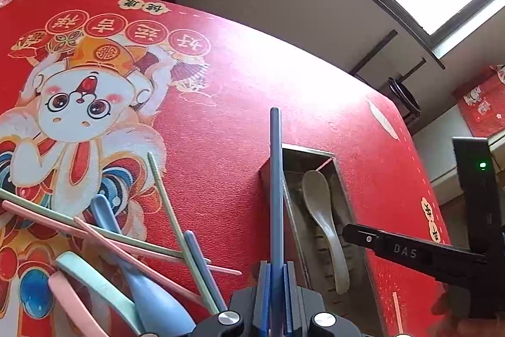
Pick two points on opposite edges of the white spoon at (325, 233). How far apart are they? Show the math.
Physical size ≈ 14.9 cm
Opposite edges: (311, 170), (339, 294)
Size in the image = √((339 − 311)² + (294 − 170)²) = 127 px
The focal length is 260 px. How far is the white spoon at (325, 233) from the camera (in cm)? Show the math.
Distance = focal length × physical size ÷ size in the image = 260 × 14.9 ÷ 127 = 30.5 cm
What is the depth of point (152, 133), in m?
0.244
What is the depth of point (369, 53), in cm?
127.1
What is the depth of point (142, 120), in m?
0.243
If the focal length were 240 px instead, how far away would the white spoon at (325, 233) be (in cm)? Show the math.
Distance = focal length × physical size ÷ size in the image = 240 × 14.9 ÷ 127 = 28.2 cm
